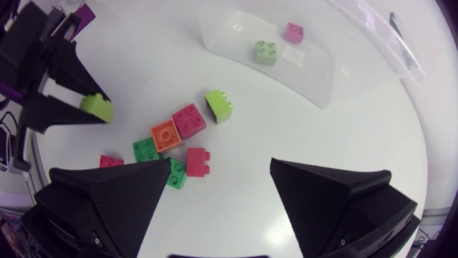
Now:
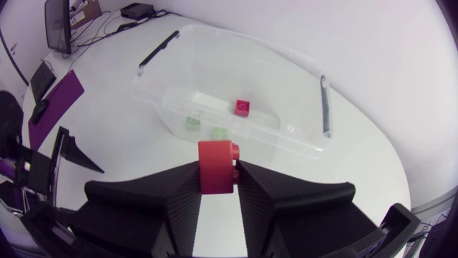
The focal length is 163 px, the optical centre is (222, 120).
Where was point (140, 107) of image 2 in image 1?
[163, 22]
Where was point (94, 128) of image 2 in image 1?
[100, 49]
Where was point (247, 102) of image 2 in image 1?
[301, 28]
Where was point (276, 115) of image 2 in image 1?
[330, 53]
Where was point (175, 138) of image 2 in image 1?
[207, 53]
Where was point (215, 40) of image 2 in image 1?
out of view
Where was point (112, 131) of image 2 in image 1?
[123, 48]
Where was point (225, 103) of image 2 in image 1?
[272, 26]
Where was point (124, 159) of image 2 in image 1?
[132, 78]
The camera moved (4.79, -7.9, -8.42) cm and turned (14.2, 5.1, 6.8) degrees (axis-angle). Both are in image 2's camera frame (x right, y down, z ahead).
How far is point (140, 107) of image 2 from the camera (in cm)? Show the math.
In image 1: (163, 22)
Lens distortion: too large to triangulate
Estimated depth: about 38.2 cm
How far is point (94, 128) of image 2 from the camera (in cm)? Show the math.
In image 1: (100, 49)
Lens distortion: too large to triangulate
Estimated depth: about 33.9 cm
